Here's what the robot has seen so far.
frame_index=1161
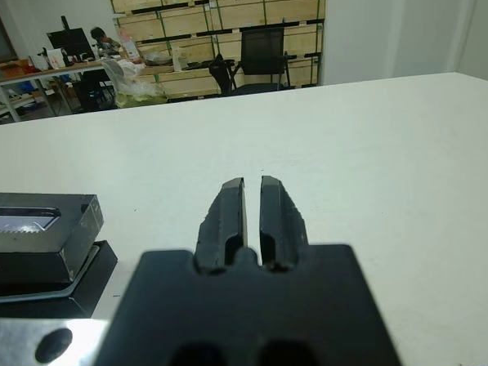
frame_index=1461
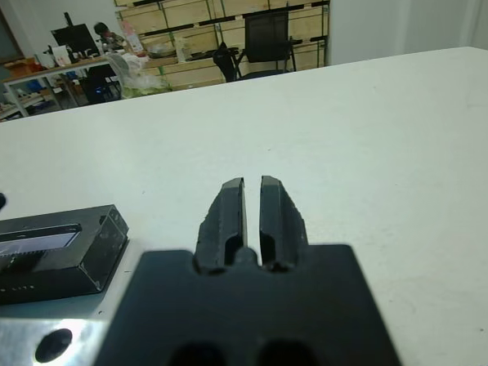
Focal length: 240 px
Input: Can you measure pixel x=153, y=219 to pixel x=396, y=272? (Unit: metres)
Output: About 0.183 metres.
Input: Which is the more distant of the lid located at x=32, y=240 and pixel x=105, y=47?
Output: Pixel x=105, y=47.
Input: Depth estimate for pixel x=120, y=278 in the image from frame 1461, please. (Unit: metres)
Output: About 0.162 metres.
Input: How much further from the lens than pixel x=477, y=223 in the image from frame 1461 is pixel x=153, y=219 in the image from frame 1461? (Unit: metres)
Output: About 0.063 metres.
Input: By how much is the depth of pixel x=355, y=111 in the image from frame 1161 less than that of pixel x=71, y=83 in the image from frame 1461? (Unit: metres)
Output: 3.057 metres.
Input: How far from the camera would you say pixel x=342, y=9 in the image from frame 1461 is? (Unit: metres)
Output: About 2.156 metres.
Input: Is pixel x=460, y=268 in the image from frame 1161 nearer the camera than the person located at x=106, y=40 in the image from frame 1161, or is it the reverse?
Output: Pixel x=460, y=268 in the image from frame 1161.
